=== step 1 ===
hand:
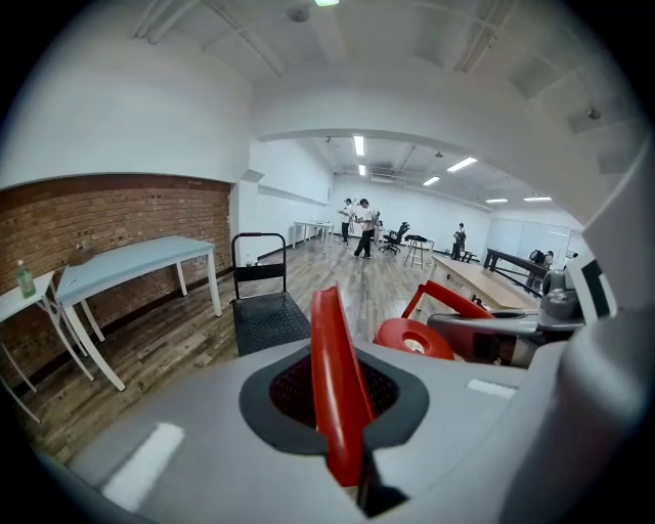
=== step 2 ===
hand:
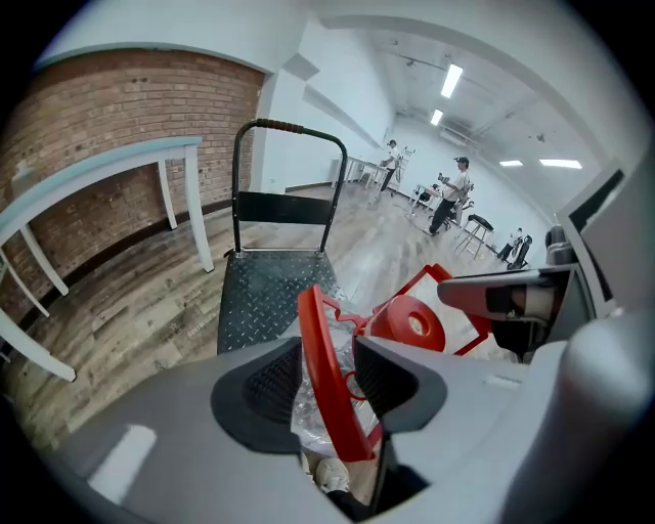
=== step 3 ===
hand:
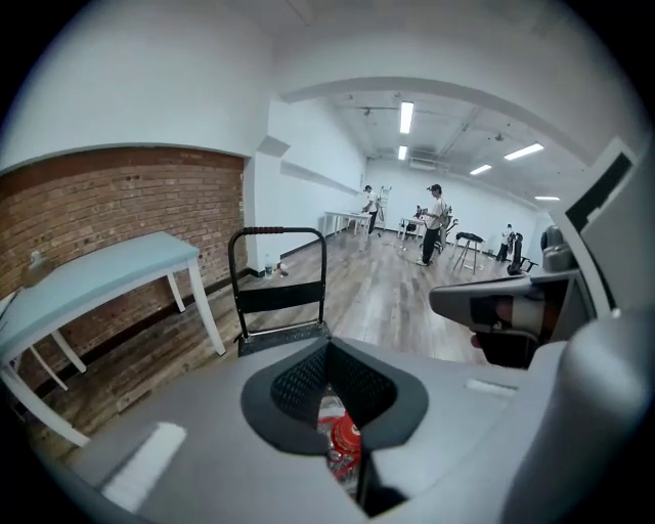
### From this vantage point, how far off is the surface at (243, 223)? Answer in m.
About 1.57 metres

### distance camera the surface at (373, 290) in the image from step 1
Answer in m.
About 2.18 metres

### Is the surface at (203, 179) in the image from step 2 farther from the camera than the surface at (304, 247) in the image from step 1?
No

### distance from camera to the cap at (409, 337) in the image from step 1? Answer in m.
About 0.11 metres

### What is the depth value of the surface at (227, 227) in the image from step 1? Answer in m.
About 2.00 metres

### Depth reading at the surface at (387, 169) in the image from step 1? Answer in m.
About 5.37 metres

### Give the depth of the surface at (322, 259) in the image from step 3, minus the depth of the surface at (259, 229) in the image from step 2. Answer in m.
-0.43 metres

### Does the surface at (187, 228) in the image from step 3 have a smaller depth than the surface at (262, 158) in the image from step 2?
Yes

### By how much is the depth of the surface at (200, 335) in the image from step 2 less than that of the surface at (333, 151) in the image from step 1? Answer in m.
3.84 metres

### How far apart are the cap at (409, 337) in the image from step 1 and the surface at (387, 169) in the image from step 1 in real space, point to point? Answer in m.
About 6.89 metres

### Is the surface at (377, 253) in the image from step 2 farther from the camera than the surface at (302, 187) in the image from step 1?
No

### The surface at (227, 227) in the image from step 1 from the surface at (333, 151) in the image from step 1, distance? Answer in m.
About 4.23 metres

